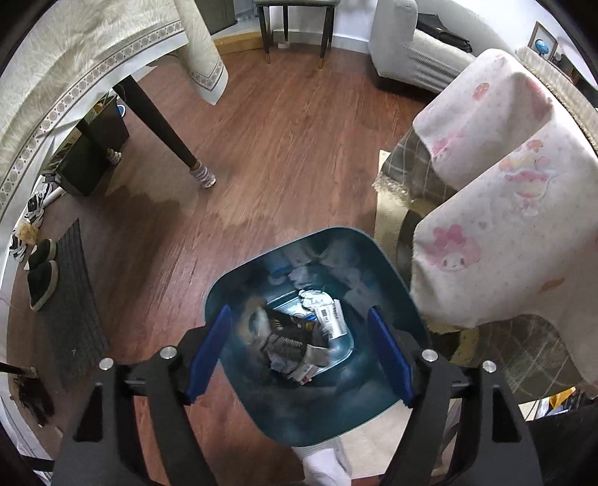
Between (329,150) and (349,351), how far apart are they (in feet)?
1.917

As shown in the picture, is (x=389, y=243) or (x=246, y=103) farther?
(x=246, y=103)

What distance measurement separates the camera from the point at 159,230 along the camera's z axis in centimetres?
57.9

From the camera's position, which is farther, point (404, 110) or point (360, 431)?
point (404, 110)

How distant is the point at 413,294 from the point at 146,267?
0.628 meters

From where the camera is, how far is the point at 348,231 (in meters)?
0.270

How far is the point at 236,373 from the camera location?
0.247 meters

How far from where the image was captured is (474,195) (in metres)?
0.155

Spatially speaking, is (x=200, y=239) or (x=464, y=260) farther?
(x=200, y=239)

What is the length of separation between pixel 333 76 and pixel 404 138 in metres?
0.894

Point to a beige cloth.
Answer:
[75, 75]

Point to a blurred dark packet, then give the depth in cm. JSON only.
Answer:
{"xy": [287, 329], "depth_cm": 44.2}

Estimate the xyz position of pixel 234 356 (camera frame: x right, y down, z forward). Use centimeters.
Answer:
(-8.7, 15.0, 28.3)

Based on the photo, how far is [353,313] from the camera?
1.481 ft

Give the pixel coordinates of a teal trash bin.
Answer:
(336, 411)

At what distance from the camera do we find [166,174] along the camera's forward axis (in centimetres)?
65.5

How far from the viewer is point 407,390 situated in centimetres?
5.8

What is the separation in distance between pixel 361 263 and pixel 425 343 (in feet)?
0.462

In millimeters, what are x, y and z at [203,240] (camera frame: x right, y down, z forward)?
(-245, -19, 569)

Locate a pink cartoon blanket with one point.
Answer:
(504, 224)

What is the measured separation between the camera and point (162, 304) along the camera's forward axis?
19.84 inches
